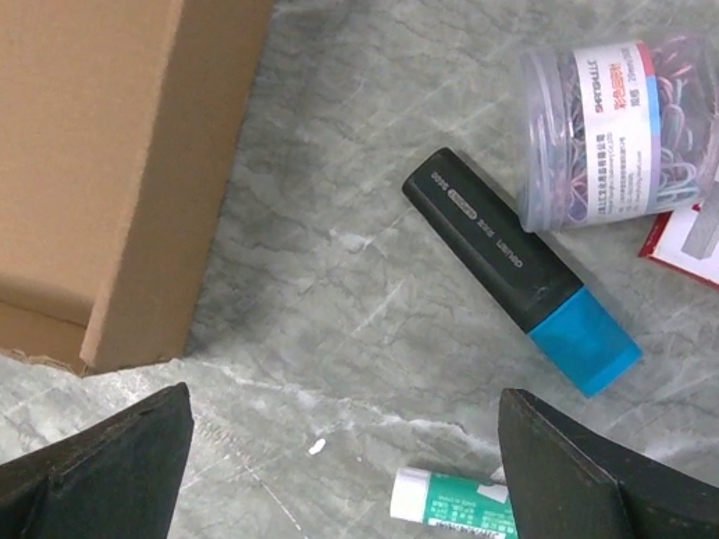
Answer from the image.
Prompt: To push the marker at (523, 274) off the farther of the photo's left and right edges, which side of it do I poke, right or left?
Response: Right.

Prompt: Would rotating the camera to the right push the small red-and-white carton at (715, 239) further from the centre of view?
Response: No.

